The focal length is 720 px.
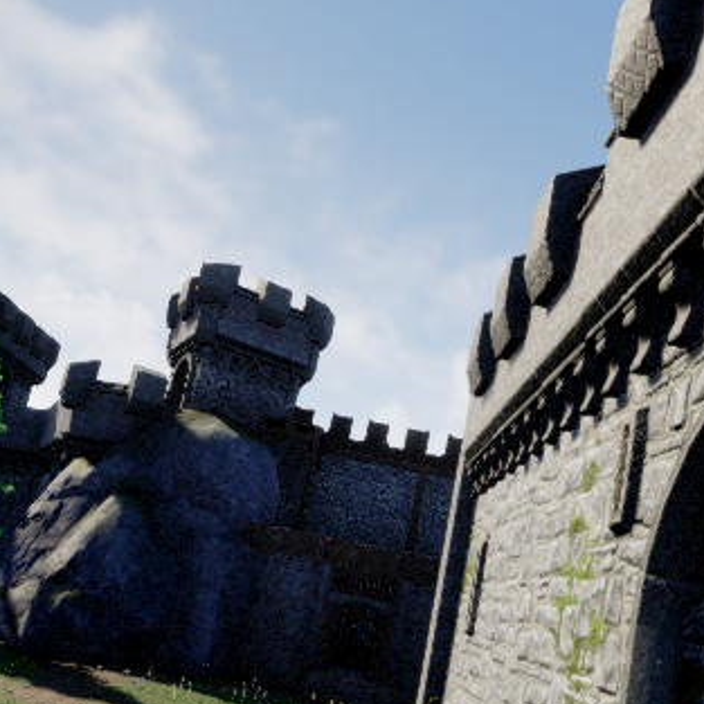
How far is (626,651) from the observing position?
704 centimetres

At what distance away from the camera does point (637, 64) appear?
968 centimetres

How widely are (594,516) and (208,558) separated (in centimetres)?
1916

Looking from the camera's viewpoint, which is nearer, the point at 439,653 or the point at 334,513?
the point at 439,653

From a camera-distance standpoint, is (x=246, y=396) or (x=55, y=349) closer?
(x=246, y=396)

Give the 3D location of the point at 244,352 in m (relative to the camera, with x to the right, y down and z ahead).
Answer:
(-5.04, 0.27, 33.61)

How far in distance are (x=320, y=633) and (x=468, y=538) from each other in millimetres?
9560

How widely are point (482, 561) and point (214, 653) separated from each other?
41.6ft

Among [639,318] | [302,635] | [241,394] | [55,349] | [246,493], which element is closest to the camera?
[639,318]

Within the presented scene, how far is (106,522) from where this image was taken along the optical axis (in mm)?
25074

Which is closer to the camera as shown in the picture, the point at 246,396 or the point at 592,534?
the point at 592,534

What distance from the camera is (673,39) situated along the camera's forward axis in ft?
30.2

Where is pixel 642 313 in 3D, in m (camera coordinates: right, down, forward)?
(3.51, -0.36, 9.14)

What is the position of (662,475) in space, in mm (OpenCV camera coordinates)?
(3397, 1418, 7931)

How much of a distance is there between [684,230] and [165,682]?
62.8 feet

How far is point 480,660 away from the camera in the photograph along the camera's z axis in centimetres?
1460

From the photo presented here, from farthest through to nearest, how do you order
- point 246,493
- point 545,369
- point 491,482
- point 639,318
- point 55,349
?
point 55,349 → point 246,493 → point 491,482 → point 545,369 → point 639,318

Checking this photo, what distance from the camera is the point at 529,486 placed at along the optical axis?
1394 cm

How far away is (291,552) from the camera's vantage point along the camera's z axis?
88.1 feet

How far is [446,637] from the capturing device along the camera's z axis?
18.6 metres

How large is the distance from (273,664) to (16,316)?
31.3m

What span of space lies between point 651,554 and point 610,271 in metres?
4.30

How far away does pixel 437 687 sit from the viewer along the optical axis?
59.4 ft
